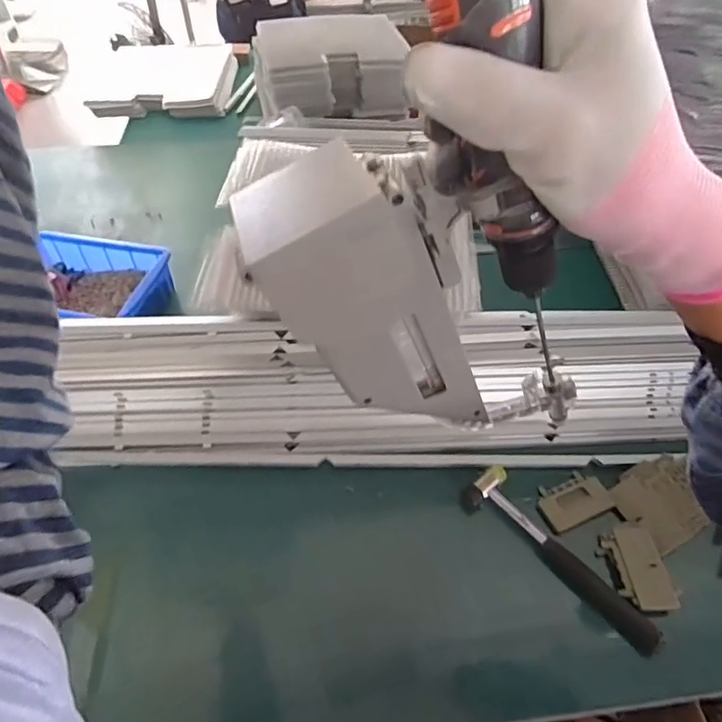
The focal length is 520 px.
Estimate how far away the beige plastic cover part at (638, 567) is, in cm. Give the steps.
Edge pixels: (614, 527), (663, 613)
Actual span ≈ 10.8 cm
Span in pixels = √((663 − 614)² + (613 − 527)²) = 99 px
Depth = focal length × actual span ÷ span in pixels = 520 × 10.8 ÷ 99 = 56.7 cm
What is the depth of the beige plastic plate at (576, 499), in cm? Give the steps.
Edge pixels: (542, 518), (605, 488)
Actual span ≈ 8.4 cm
Span in pixels = √((605 − 542)² + (518 − 488)²) = 70 px
Depth = focal length × actual span ÷ span in pixels = 520 × 8.4 ÷ 70 = 62.4 cm
